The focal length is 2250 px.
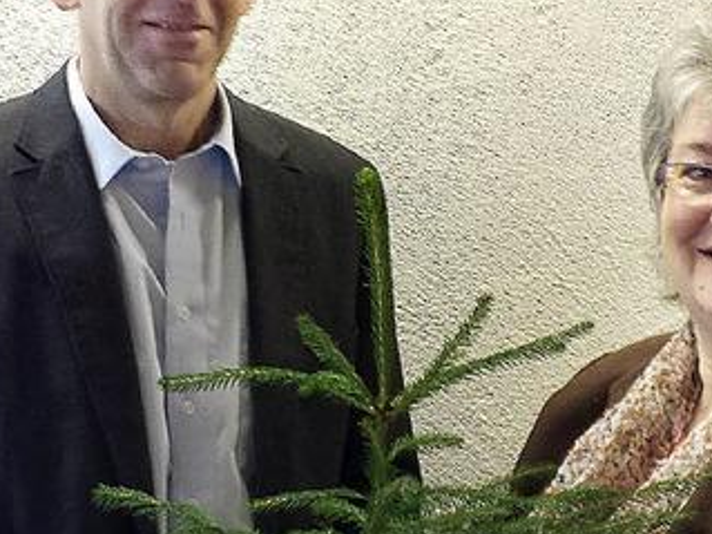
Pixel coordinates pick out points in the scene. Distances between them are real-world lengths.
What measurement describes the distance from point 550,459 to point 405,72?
0.67 m

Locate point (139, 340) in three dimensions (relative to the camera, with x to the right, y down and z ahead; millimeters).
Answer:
(-348, 119, 3630)

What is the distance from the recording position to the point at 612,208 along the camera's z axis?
3.61 meters

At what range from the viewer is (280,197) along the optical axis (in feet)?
12.1

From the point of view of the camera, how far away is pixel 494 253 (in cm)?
366

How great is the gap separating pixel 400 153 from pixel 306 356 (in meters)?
0.37

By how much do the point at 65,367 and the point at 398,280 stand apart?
56 centimetres

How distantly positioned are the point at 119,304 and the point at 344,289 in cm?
37

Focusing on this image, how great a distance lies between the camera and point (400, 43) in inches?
144

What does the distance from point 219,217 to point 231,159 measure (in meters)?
0.10

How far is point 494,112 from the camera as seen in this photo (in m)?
3.65

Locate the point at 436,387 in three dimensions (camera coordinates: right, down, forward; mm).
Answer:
(118, 177, 3300)

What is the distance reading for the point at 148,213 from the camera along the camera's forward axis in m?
3.67

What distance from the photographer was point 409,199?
3682 millimetres

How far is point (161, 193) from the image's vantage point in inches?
144

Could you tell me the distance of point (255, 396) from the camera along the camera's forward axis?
3660 millimetres

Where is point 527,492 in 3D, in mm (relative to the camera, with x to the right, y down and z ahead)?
(278, 365, 3626)

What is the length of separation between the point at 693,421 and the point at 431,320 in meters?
0.46
